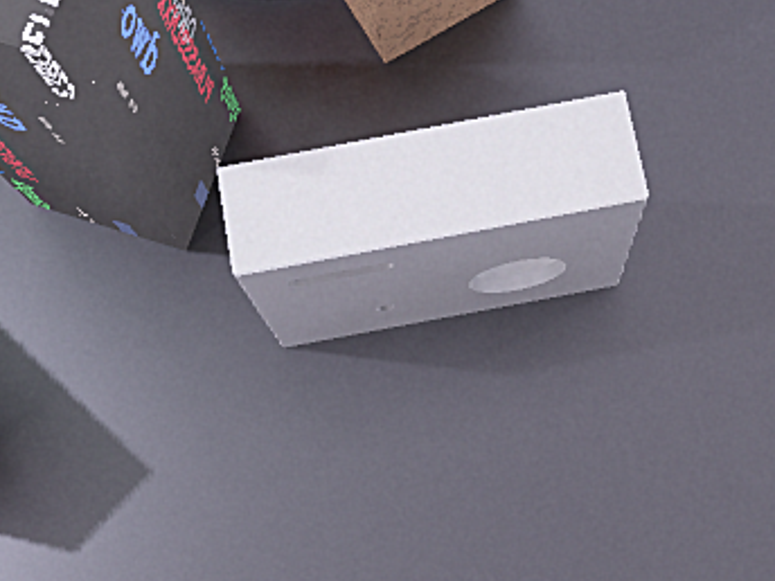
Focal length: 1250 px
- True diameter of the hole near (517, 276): 0.02 m
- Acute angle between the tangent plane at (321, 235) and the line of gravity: 90 degrees
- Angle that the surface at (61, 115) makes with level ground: 90 degrees
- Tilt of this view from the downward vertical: 17 degrees
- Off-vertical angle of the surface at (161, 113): 0 degrees
